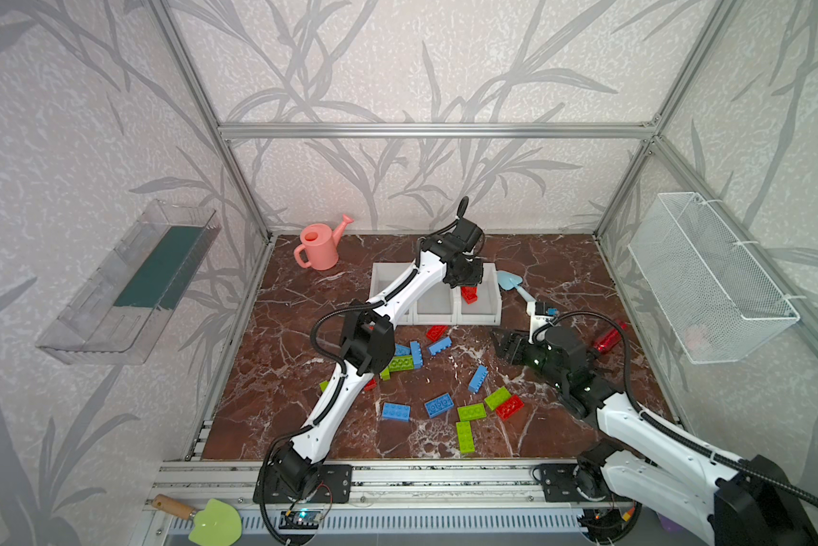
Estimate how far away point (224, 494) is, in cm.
73.8
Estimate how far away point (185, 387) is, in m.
0.860
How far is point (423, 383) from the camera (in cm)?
89.5
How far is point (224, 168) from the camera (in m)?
1.020
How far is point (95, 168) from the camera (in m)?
0.622
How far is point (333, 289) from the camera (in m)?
1.084
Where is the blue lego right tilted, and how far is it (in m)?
(480, 374), 0.878 m
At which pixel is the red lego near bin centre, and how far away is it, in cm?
(435, 333), 95.6 cm
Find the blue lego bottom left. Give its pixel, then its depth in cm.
(390, 411), 83.5 cm
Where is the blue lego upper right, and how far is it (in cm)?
(446, 343), 93.6 cm
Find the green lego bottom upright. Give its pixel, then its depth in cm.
(464, 429), 81.0 cm
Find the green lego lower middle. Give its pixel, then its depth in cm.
(474, 412), 84.0 cm
